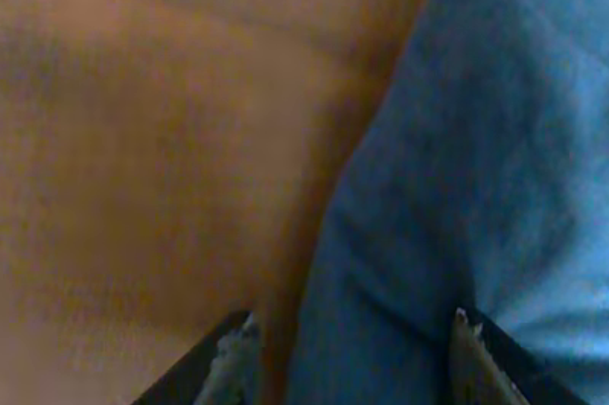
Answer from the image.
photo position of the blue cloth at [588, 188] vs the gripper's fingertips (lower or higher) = higher
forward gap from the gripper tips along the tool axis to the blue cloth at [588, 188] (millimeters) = 38
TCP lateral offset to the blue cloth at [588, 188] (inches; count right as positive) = 2.4
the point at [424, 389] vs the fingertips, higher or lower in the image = lower
